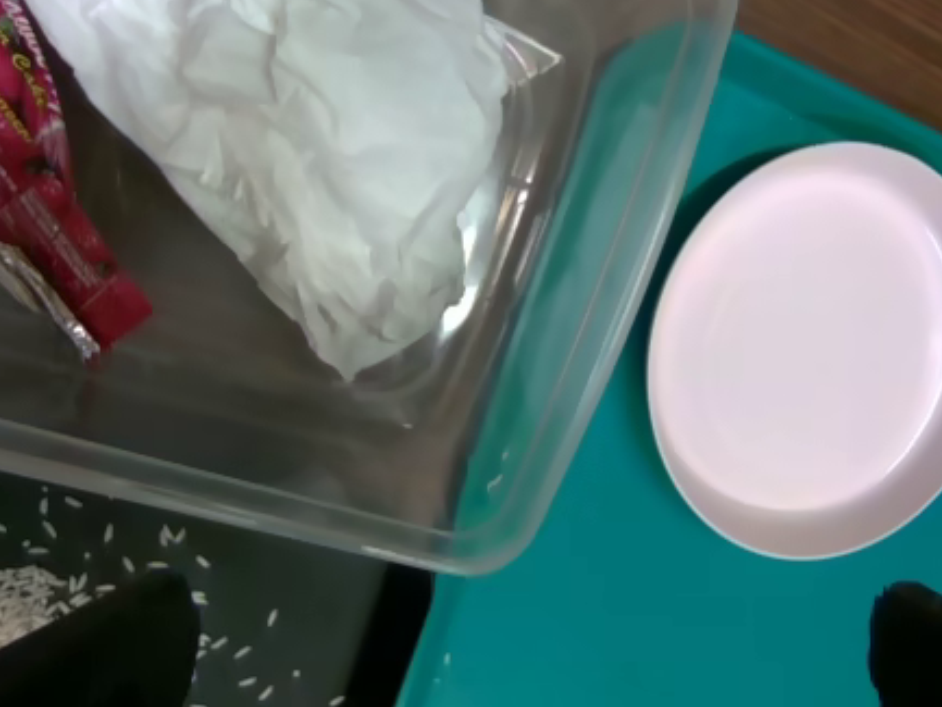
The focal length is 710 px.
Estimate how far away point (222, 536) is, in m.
0.27
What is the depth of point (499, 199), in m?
0.28
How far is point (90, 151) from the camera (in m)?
0.24
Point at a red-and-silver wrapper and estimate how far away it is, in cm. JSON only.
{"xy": [1, 162], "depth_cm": 20.1}
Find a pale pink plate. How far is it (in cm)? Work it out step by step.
Pixel: (829, 346)
Opposite edges: (758, 553), (892, 151)
Size in the image = √((892 − 758)² + (553 − 151)²) = 424 px
Actual size ≈ 19.1 cm
Depth = focal length × actual size ÷ size in the image = 710 × 19.1 ÷ 424 = 32.0 cm
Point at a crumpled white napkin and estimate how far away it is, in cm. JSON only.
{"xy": [294, 142], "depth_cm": 21.7}
